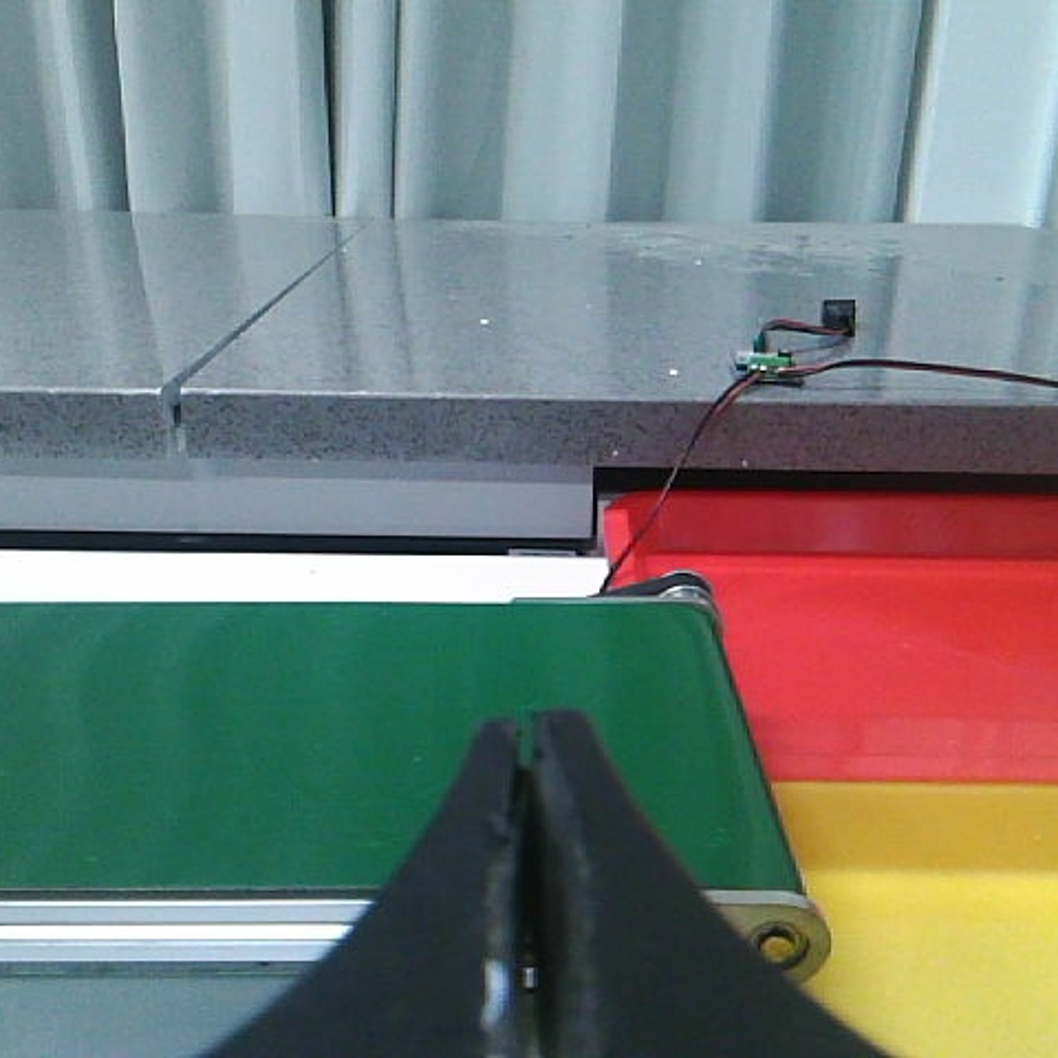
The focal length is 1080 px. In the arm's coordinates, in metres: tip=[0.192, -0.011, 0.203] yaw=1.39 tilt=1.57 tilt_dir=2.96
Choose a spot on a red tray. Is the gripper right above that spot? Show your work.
Red tray: at (918, 638)
Spot straight below the gripper: below the image
Offset right in the image: about 0.174 m
Offset up in the image: about 0.368 m
Image right, in the arm's axes = (cos(yaw), sin(yaw)) = (cos(1.39), sin(1.39)) = (0.180, 0.984)
Image up, in the arm's axes = (-sin(yaw), cos(yaw)) = (-0.984, 0.180)
Move = offset right * image right + offset up * image up = 0.174 * (0.180, 0.984) + 0.368 * (-0.984, 0.180) = (-0.331, 0.237) m
New position = tip + move = (0.192, -0.011) + (-0.331, 0.237) = (-0.139, 0.226) m
Distance to move = sqrt((-0.331)^2 + 0.237^2) = 0.407 m
Lined up (within 0.02 m)? 0.407 >= 0.02, so no
